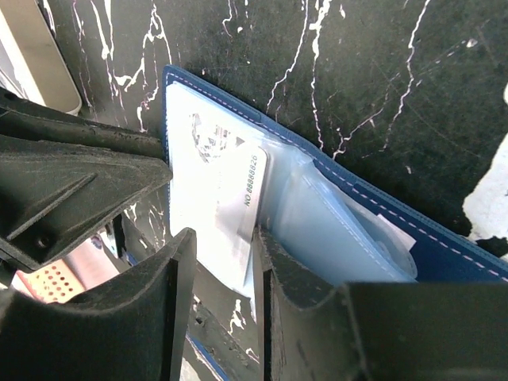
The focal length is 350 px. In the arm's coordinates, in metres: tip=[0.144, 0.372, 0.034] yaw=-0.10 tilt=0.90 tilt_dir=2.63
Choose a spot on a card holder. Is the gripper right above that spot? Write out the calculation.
Card holder: pixel (451, 261)
Spot straight below the gripper: (236, 227)
Error right in the image ~ 0.079 m
Error up in the image ~ 0.030 m (measured in the arm's xy plane; from this camera angle, the point appears below the landing spot)
Image right, in the arm's axes = (cos(yaw), sin(yaw)) = (cos(-0.10), sin(-0.10)) = (0.995, -0.100)
Image up, in the arm's axes = (-sin(yaw), cos(yaw)) = (0.100, 0.995)
Move = error right * image right + error up * image up = 0.079 * (0.995, -0.100) + 0.030 * (0.100, 0.995) = (0.082, 0.022) m
Target = tip + move = (0.144, 0.372) + (0.082, 0.022) = (0.226, 0.394) m
Distance to move = sqrt(0.082**2 + 0.022**2) = 0.085 m
Lined up (within 0.02 m)? 0.085 >= 0.02, so no
